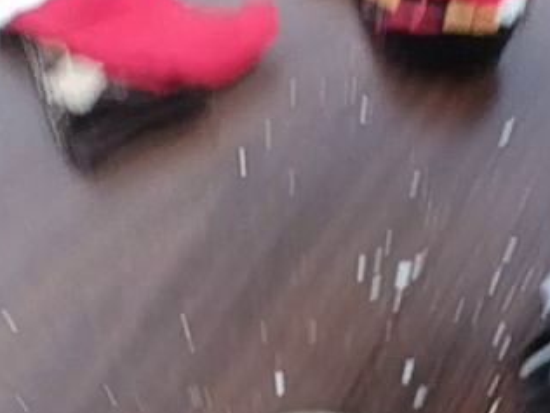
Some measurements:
more remote of pixel (93, 110) and pixel (432, 201):
pixel (93, 110)
real distance pixel (93, 110) to pixel (432, 201):
0.164 m
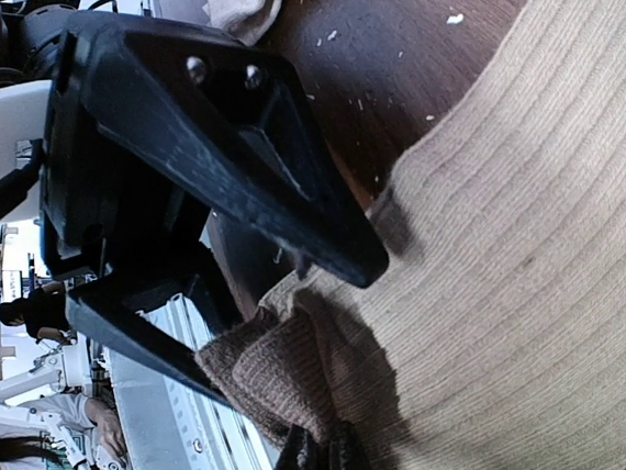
more remote of pixel (156, 55) and pixel (298, 115):
pixel (298, 115)
real distance pixel (156, 55) to pixel (241, 364):
0.077 m
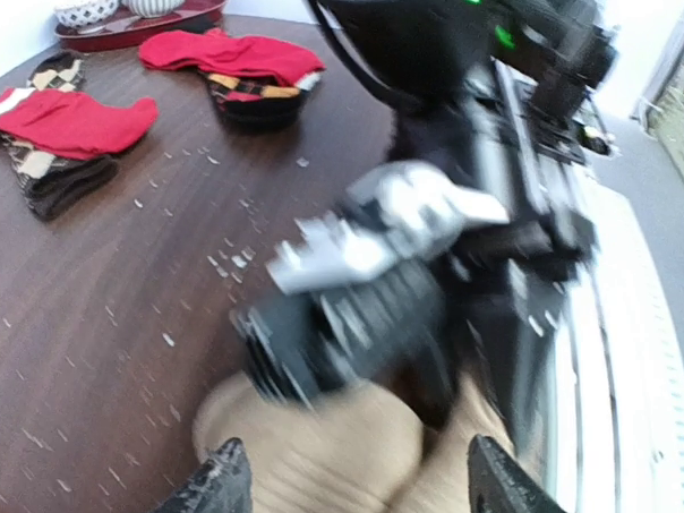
more remote of pixel (578, 352) and pixel (405, 450):
pixel (578, 352)
real distance pixel (310, 331) to pixel (405, 450):
0.097 m
